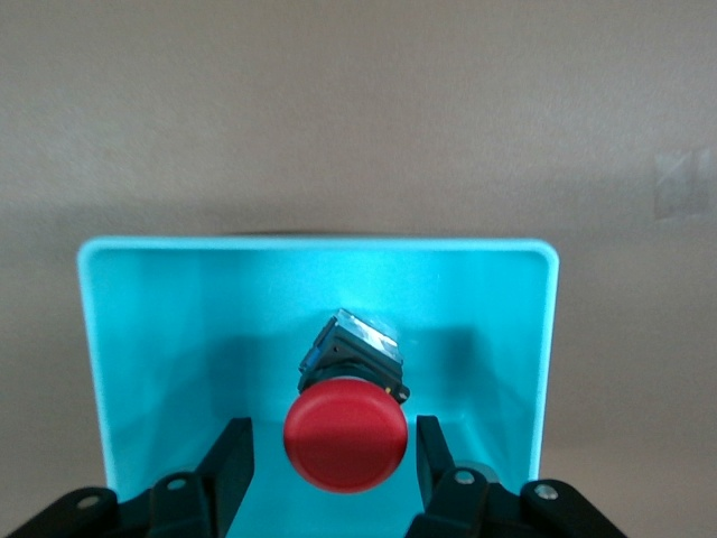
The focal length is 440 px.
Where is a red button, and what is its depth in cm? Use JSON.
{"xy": [344, 428], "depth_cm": 12.8}
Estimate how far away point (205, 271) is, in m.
0.20
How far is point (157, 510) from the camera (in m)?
0.10
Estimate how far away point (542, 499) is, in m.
0.10
